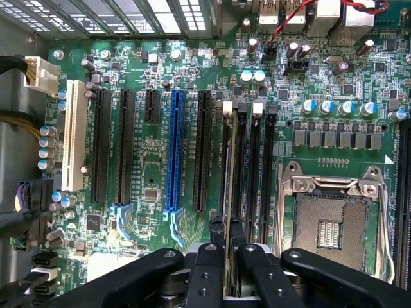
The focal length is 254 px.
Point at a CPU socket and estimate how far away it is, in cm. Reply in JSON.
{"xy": [327, 225], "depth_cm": 18.1}
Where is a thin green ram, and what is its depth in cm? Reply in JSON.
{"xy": [225, 193], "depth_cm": 19.1}
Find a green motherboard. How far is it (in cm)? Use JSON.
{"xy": [155, 161], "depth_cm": 19.9}
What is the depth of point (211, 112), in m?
0.189
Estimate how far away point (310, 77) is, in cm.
18.5
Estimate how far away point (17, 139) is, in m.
0.192
